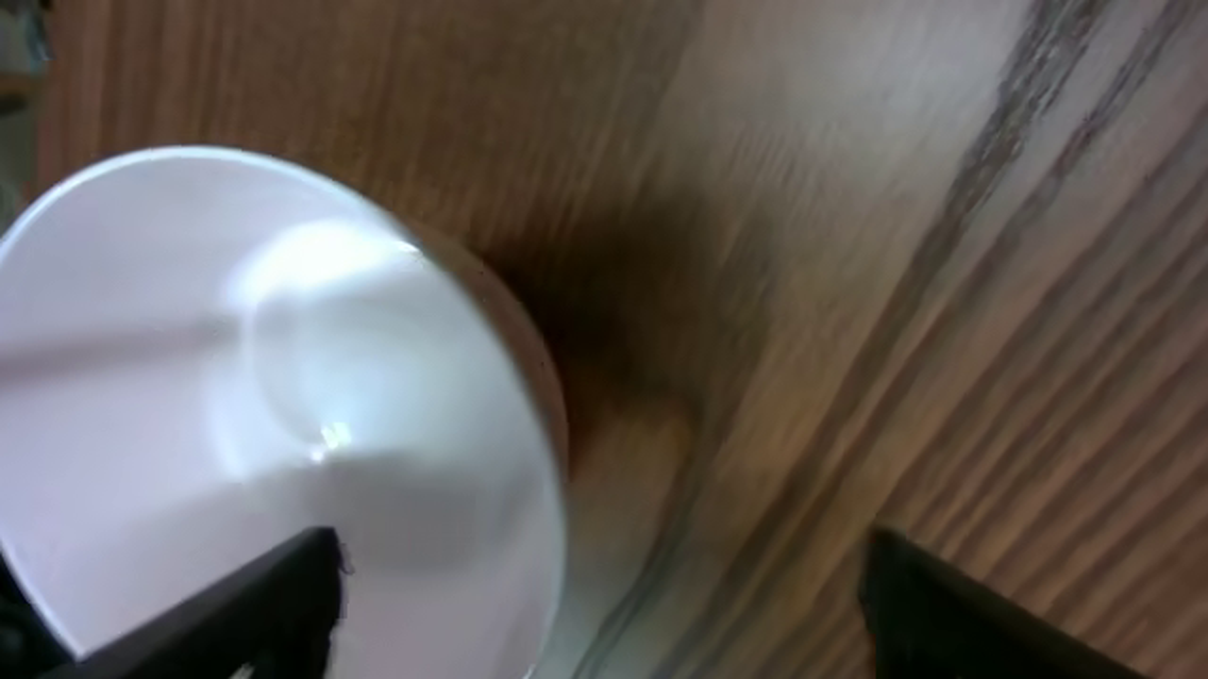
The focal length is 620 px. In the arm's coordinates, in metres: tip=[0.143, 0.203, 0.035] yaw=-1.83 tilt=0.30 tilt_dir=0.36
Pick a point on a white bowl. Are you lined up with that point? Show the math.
White bowl: pixel (278, 378)
Where the gripper would land: (641, 440)
Error right in the image ≈ -0.094 m
Error up in the image ≈ 0.009 m
Image right, in the arm's axes = (cos(yaw), sin(yaw)) = (cos(-1.83), sin(-1.83)) = (-0.256, -0.967)
Image up, in the arm's axes = (-sin(yaw), cos(yaw)) = (0.967, -0.256)
Move = error right · image right + error up · image up = -0.094 · (-0.256, -0.967) + 0.009 · (0.967, -0.256) = (0.033, 0.089) m
Goal = tip + move = (0.143, 0.203) + (0.033, 0.089) = (0.176, 0.292) m
Length of the move = √(0.033² + 0.089²) = 0.095 m
Lined up (within 0.02 m)? 0.095 ≥ 0.02, so no
